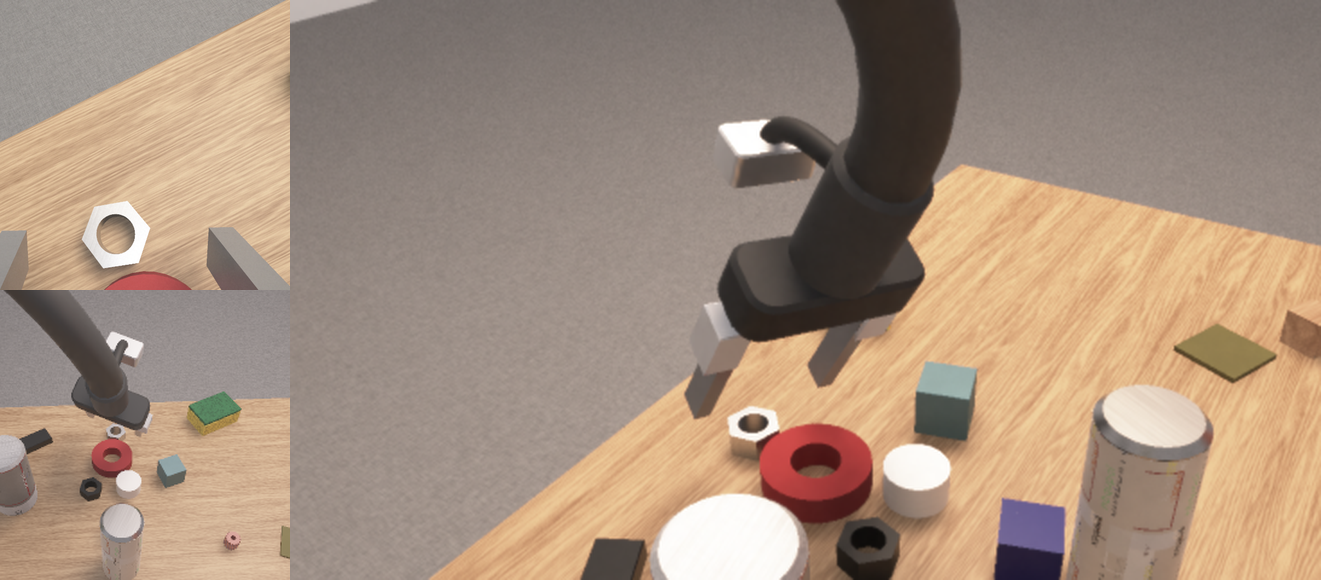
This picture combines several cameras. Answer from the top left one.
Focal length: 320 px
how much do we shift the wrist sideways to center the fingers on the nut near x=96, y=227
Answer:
0.9 cm left, approximately.
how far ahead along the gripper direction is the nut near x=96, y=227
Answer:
Still 3.3 cm.
